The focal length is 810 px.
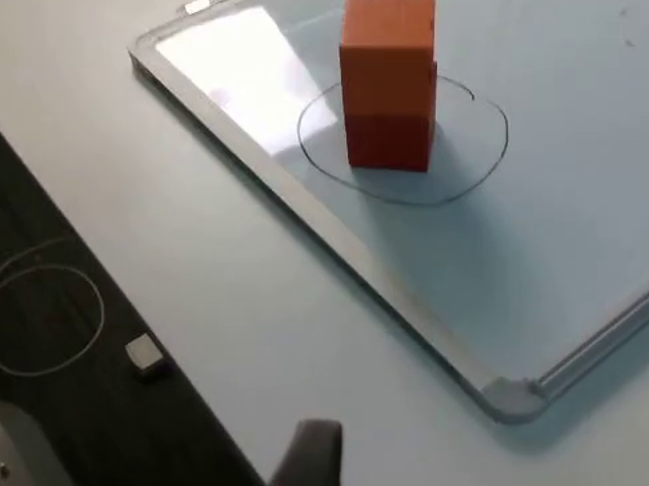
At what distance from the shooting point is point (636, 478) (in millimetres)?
386

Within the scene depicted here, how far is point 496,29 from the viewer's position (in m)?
0.592

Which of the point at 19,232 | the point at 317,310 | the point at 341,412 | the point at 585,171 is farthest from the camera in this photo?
the point at 19,232

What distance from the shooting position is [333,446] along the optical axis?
0.348 ft

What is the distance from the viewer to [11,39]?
2.035ft

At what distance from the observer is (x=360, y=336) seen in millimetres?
441

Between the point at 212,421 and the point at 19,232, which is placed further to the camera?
the point at 19,232

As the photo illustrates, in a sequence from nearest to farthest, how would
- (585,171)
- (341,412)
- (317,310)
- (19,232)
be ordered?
(341,412) → (317,310) → (585,171) → (19,232)

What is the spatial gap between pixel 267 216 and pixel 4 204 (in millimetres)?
1156

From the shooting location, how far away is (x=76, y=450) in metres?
1.195

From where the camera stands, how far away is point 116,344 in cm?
130.6

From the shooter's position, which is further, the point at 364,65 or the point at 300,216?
the point at 300,216

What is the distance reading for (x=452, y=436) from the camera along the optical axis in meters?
0.402

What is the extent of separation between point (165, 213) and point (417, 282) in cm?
16.3

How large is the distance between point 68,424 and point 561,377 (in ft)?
3.191

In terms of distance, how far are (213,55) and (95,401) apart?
0.801 meters

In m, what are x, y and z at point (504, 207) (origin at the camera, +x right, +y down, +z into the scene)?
(0.108, -0.022, 0.487)

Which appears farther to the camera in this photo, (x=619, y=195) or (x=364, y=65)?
(x=619, y=195)

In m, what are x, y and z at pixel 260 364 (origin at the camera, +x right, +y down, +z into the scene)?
(-0.034, 0.065, 0.433)

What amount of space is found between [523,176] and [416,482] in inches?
8.21

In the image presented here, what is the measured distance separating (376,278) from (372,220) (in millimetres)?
45

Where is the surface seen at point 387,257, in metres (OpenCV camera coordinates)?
(0.036, 0.008, 0.467)

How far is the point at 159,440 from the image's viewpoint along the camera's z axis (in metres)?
1.196
